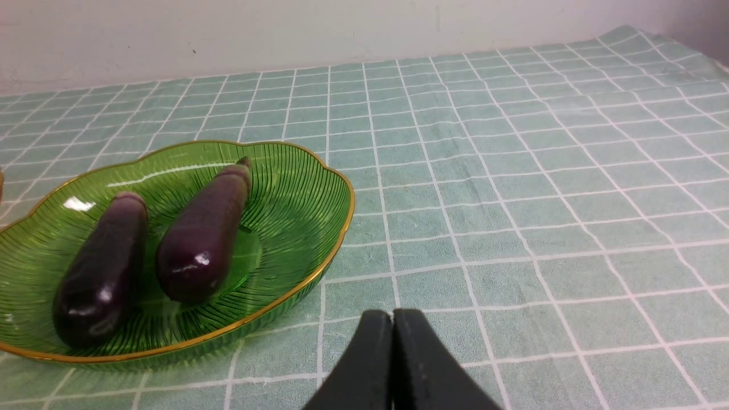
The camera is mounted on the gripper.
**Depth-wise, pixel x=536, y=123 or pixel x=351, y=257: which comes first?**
The closer one is pixel x=351, y=257.

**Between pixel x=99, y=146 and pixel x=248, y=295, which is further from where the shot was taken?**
That would be pixel x=99, y=146.

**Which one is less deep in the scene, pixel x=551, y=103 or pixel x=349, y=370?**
Pixel x=349, y=370 is closest.

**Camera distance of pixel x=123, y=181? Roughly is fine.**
Roughly 434 mm.

